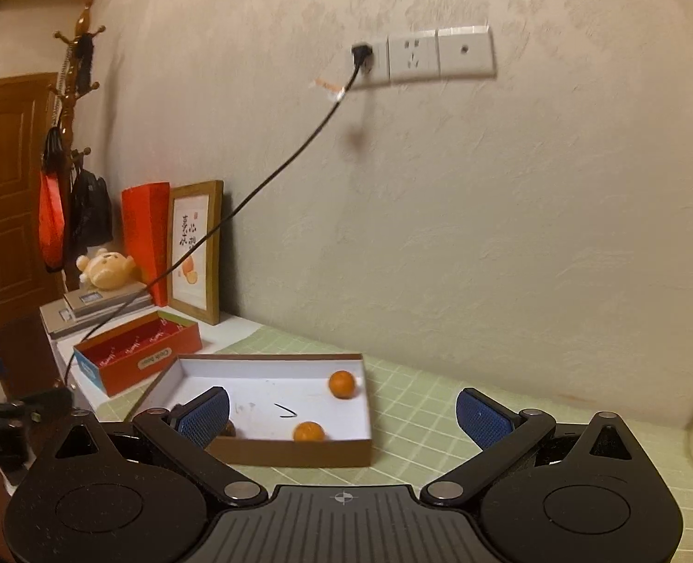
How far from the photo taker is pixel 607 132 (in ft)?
1.13

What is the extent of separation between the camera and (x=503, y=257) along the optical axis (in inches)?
18.96

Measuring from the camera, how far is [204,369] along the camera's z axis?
0.55 meters

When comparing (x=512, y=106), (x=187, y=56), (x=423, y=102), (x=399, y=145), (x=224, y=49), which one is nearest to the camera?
(x=512, y=106)

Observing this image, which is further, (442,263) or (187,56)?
(187,56)

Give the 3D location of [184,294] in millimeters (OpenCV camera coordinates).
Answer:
(-436, 29, 862)

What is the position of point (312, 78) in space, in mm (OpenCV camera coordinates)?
(-64, -395, 585)

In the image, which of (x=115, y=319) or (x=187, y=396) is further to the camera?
(x=115, y=319)

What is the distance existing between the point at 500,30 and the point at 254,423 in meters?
0.69

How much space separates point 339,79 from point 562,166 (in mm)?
404

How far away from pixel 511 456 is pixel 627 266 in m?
0.48

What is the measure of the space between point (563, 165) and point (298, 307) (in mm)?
573

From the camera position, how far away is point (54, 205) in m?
0.90

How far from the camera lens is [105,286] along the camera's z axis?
86.3cm

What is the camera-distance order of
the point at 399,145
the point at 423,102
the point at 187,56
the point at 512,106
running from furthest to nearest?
the point at 187,56, the point at 399,145, the point at 423,102, the point at 512,106

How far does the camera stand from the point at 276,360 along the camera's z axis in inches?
21.71

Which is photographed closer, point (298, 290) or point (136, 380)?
point (136, 380)

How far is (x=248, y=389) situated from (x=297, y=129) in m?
0.49

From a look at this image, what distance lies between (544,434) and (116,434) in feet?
0.37

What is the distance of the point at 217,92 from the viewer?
0.74 metres

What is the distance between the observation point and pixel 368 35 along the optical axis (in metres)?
0.50

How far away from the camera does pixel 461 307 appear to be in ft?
1.76

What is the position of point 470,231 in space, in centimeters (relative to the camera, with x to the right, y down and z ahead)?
(18.9, -7.8, 50.2)
